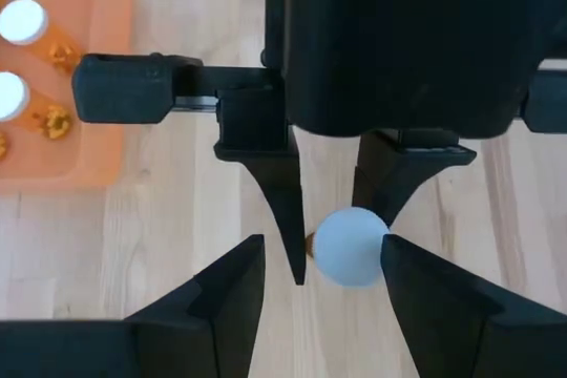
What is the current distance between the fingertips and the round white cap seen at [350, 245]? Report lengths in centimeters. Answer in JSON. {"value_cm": 0.8}
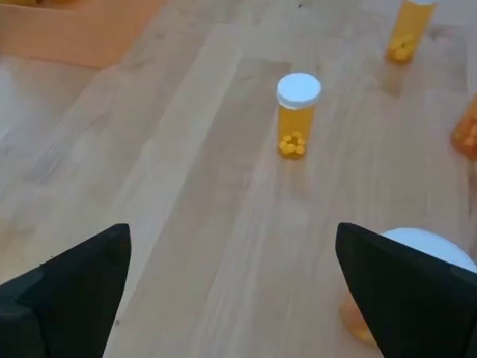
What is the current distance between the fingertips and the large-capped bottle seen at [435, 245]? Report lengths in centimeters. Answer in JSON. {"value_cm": 9.2}
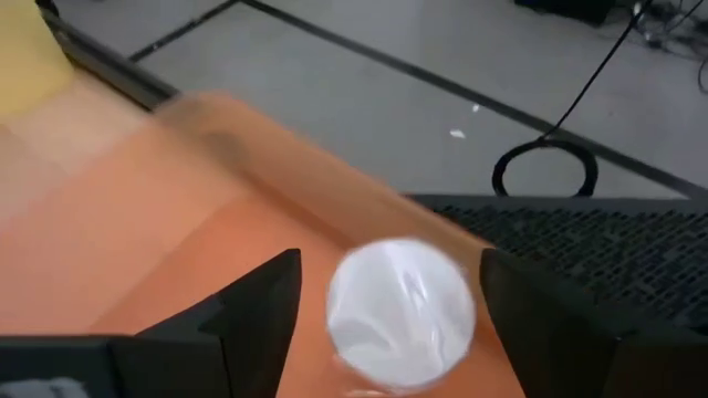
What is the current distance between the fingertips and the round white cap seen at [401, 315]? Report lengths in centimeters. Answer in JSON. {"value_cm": 1.6}
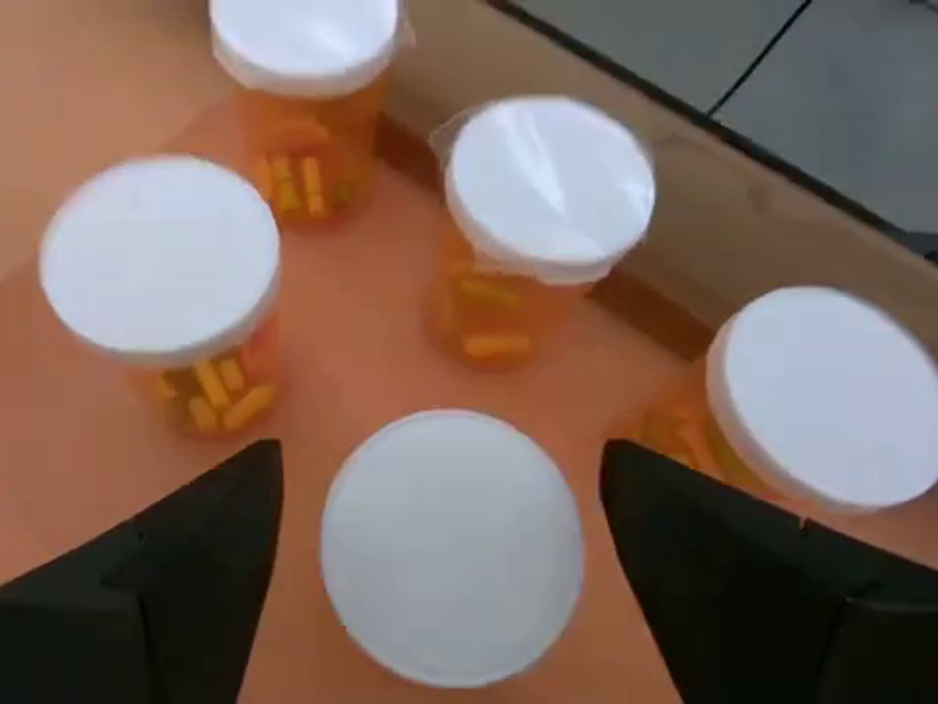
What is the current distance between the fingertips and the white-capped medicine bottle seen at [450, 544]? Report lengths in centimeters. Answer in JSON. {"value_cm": 1.4}
